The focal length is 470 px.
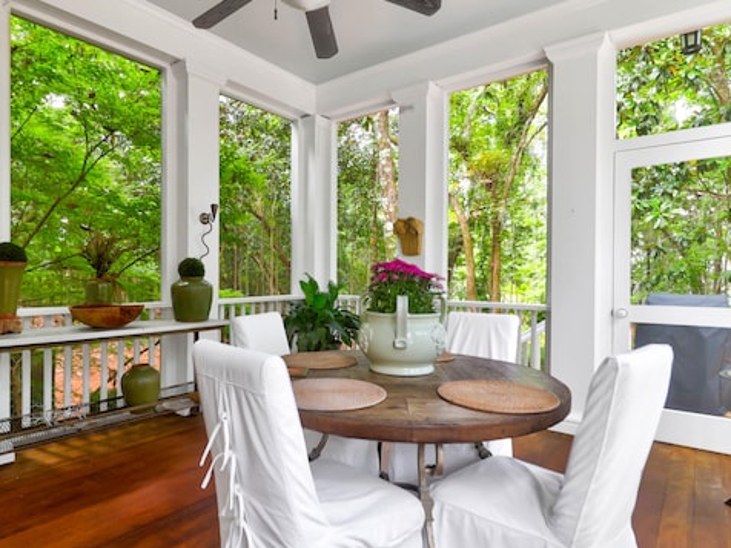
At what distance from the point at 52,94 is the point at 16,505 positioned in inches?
101

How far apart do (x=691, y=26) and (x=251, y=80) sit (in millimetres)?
3269

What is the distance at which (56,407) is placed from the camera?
306 centimetres

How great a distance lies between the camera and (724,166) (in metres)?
2.93

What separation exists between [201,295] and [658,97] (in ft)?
11.1

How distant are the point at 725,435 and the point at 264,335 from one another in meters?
2.81

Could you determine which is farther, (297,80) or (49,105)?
(297,80)

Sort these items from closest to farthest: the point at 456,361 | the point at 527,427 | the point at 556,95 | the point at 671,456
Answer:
the point at 527,427, the point at 456,361, the point at 671,456, the point at 556,95

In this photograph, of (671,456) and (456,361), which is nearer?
(456,361)

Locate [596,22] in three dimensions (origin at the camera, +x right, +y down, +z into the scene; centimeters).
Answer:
(157, -172, 326)

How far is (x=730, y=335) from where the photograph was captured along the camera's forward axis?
2.89 meters

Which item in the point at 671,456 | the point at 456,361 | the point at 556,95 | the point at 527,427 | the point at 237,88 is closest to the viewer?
the point at 527,427

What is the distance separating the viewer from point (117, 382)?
11.2 ft

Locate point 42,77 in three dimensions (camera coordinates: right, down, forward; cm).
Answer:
(-217, -132, 311)

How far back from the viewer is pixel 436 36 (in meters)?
3.83

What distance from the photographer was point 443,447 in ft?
6.24

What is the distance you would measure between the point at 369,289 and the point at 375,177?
319 centimetres

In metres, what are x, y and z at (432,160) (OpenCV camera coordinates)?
(0.58, -0.99, 4.11)

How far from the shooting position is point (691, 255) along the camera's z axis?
9.95ft

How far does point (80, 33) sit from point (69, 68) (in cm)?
25

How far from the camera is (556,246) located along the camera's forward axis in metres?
3.37

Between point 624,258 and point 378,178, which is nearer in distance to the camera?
point 624,258

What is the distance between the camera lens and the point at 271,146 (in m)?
4.69
